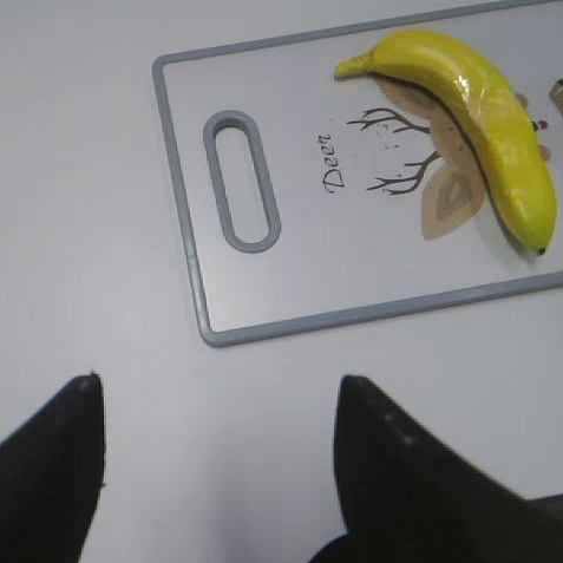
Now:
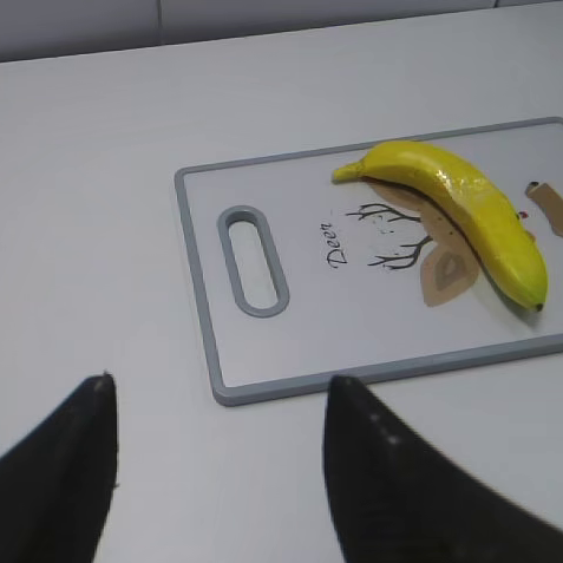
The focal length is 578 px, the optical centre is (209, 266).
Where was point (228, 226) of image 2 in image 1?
[215, 134]
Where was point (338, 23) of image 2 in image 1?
out of view
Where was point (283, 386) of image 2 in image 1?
[272, 331]
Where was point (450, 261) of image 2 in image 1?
[455, 184]
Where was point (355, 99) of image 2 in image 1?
out of view
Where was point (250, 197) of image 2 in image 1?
[241, 99]
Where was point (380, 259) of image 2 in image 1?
[381, 181]
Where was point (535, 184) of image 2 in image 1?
[562, 83]
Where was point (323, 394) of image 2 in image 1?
[311, 336]
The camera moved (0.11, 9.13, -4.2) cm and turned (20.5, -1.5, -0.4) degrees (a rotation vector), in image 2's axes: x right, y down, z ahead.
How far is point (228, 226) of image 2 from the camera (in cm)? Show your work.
Match in image 1: (215, 134)
Lens distortion: small
With the camera's turn undone = (215, 134) rotated by (-20.5, 1.5, 0.4) degrees = (230, 344)
Parallax in y = 344 − 226 = 118 px
Pixels from centre = 344 − 266 = 78 px
Depth = (focal length × move down − pixels from centre × move ahead) / parallax = (578 × 9.13 − 78 × (-4.2)) / 118 = (5277.14 − (-327.6)) / 118 = 5604.74 / 118 = 47.5 cm
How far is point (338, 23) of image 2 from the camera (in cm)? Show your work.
Match in image 1: out of view, so can't triangulate
Estimated depth ≈ 68.0 cm
